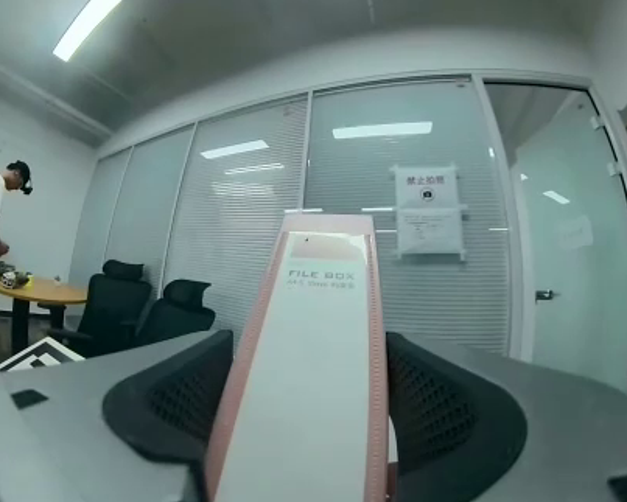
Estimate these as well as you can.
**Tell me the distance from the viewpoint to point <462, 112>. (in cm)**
Approximately 110.1 centimetres.

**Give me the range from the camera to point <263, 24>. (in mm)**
It's about 1543 millimetres away.

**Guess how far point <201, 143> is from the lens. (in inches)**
Roughly 68.3 inches.

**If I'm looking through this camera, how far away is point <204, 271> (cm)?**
Somewhere near 150.4 centimetres.

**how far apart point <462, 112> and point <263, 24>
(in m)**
1.910 metres or so.

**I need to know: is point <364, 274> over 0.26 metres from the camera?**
no

